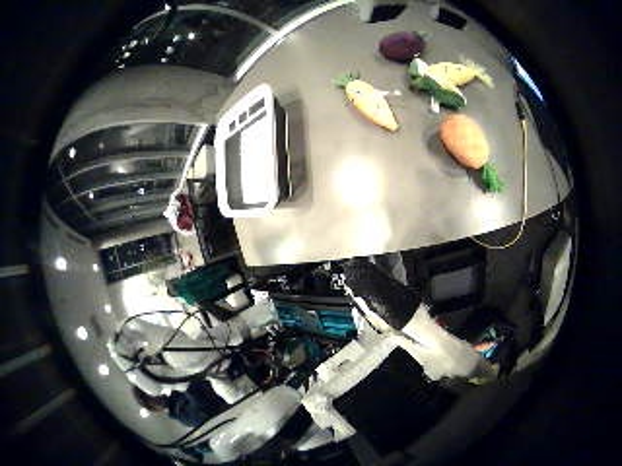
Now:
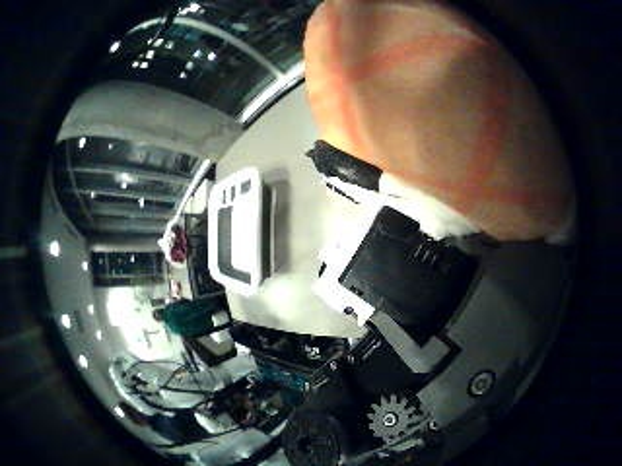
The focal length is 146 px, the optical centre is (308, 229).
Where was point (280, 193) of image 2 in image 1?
[294, 113]
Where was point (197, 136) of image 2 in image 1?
[192, 100]
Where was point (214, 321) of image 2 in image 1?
[228, 284]
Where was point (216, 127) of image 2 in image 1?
[211, 87]
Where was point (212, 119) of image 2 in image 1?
[206, 81]
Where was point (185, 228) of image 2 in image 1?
[189, 194]
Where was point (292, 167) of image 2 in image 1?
[304, 88]
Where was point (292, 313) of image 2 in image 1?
[314, 238]
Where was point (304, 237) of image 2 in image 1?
[323, 149]
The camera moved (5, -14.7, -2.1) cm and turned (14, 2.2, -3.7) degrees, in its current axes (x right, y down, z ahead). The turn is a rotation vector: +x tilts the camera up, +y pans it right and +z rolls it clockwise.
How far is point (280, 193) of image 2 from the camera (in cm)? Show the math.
Match in image 1: (294, 113)
Lens distortion: too large to triangulate
Estimated depth: about 49.0 cm
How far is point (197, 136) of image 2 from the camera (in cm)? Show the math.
Match in image 1: (192, 100)
Lens distortion: too large to triangulate
Estimated depth: about 103.4 cm
